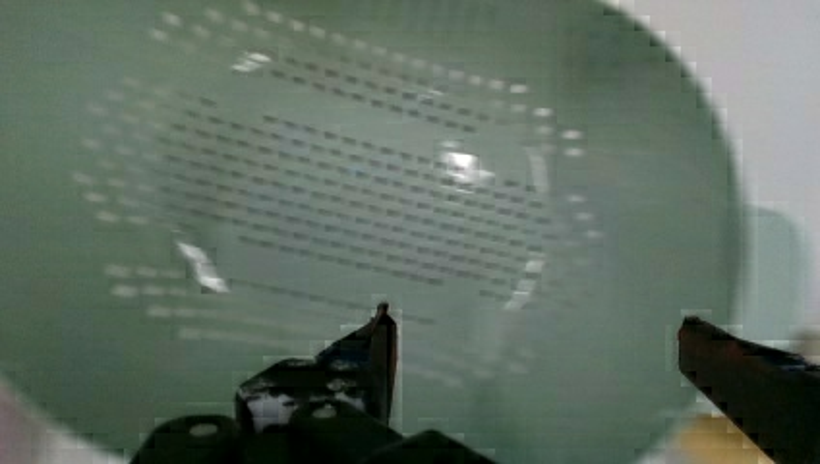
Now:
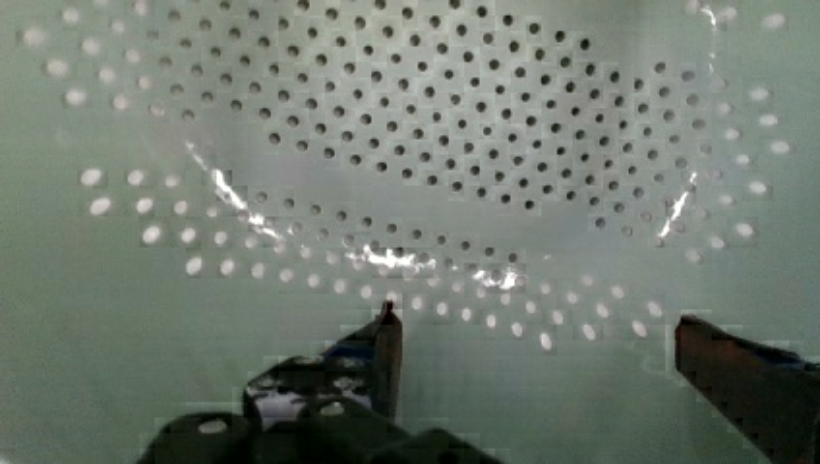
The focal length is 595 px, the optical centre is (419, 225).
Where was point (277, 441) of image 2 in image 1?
on the gripper
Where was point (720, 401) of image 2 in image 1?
on the gripper
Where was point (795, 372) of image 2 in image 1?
on the gripper
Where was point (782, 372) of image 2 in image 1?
on the gripper
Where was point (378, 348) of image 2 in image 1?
on the gripper
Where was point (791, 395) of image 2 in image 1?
on the gripper
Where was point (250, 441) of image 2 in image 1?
on the gripper
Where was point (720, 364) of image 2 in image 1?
on the gripper
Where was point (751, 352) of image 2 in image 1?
on the gripper
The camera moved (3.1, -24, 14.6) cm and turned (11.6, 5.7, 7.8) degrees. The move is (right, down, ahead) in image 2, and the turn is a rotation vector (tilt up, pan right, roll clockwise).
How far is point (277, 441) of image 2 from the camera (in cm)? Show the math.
In image 1: it moves with the camera, so can't triangulate
Depth by eye: about 10.2 cm
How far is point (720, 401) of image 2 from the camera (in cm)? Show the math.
In image 1: it moves with the camera, so can't triangulate
Depth by eye: about 14.9 cm
